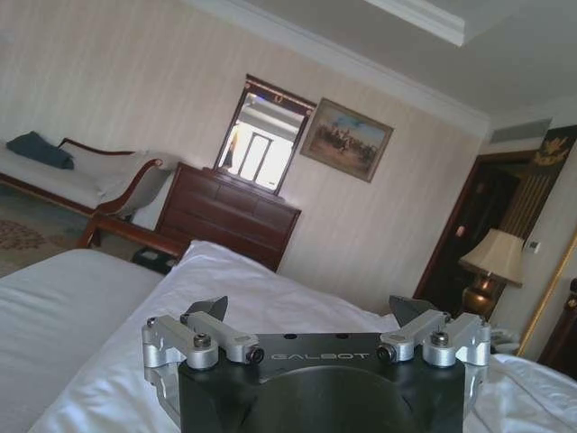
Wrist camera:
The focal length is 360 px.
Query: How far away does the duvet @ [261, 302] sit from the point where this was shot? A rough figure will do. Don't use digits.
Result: One hundred twenty-seven centimetres.
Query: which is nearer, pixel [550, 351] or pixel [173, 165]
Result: Pixel [550, 351].
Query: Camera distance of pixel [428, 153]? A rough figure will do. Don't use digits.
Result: Three hundred seventy centimetres.
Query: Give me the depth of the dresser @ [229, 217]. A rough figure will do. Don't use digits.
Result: Three hundred eighteen centimetres.
